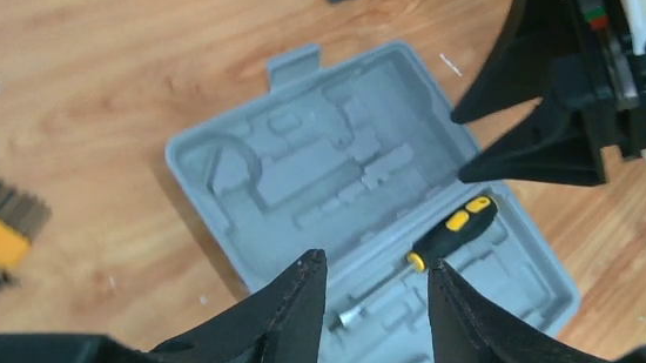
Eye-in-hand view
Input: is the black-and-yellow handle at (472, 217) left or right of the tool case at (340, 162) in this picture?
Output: right
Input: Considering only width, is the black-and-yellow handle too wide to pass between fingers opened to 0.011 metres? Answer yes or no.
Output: yes
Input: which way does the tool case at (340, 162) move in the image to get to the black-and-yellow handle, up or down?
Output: down
